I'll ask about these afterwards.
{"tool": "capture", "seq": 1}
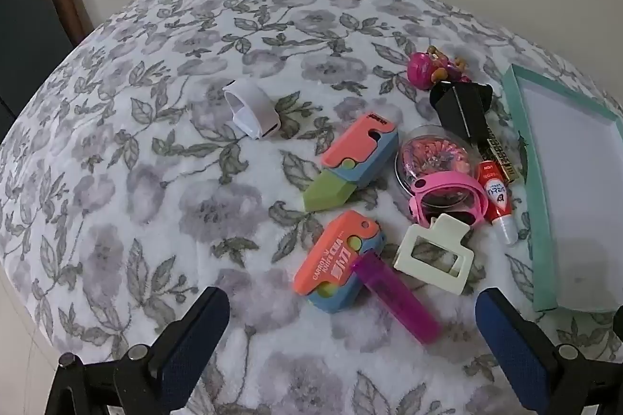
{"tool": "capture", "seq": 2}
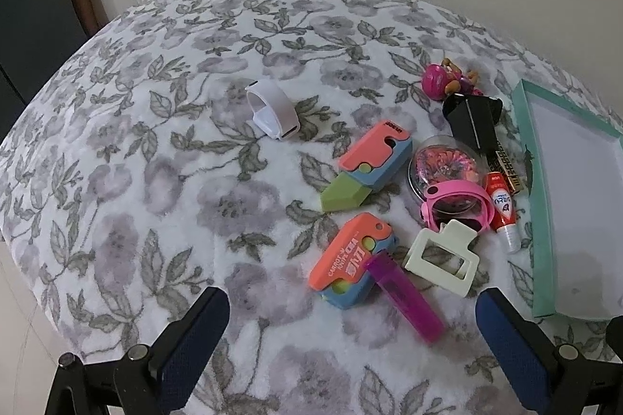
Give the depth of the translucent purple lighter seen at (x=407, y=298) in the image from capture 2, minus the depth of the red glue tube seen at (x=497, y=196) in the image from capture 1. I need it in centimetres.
-3.1 cm

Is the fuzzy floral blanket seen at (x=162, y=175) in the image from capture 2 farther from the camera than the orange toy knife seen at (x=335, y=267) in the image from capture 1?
Yep

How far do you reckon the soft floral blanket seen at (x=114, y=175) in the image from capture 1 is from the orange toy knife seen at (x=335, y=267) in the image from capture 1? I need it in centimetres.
~23.8 cm

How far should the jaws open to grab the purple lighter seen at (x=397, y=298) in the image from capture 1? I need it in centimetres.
~1.9 cm

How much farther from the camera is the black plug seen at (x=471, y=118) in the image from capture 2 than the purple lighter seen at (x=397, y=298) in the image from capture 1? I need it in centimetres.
6.3 cm

